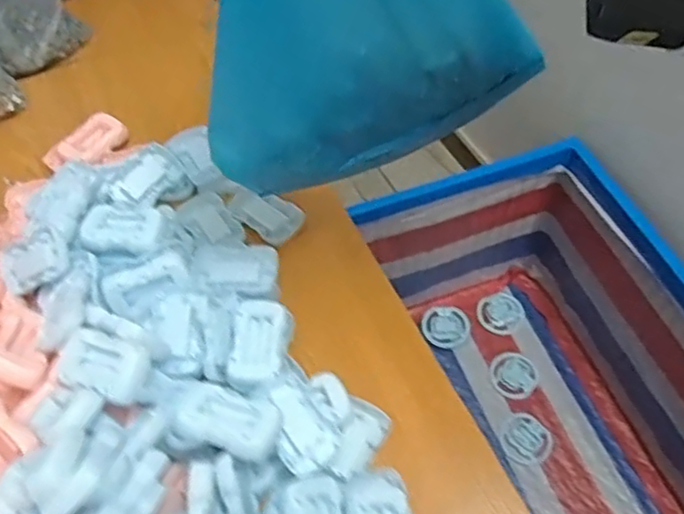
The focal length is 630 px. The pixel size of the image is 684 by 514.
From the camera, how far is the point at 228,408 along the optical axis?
1.800 feet

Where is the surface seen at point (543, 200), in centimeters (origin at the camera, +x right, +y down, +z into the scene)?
(43.2, -12.1, 134.2)

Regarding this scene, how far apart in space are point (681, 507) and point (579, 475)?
195 millimetres

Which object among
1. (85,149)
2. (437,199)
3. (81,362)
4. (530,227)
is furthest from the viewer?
(530,227)

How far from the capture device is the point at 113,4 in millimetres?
1006

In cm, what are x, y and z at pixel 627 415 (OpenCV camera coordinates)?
(62.2, 34.4, 136.2)

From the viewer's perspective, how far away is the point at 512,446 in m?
1.328

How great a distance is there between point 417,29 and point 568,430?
1.147 metres

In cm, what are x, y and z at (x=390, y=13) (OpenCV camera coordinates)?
(3.3, -16.6, 42.8)

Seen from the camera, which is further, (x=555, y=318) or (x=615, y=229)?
(x=555, y=318)

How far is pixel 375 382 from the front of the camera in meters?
0.620

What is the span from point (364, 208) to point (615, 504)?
0.785m

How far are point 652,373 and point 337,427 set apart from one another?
887 millimetres

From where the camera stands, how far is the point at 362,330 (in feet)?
2.125

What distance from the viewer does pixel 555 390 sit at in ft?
4.617

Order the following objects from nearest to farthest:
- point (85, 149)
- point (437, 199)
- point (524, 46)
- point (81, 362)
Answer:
point (524, 46), point (81, 362), point (85, 149), point (437, 199)

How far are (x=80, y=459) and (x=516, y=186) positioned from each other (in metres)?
1.037

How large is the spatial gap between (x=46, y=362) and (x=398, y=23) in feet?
1.406

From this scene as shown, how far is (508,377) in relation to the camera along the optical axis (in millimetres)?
1420

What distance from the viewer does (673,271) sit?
105.0cm

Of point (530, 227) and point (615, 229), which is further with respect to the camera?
point (530, 227)

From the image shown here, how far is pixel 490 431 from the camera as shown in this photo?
1.347m

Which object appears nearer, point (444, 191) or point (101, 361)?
point (101, 361)
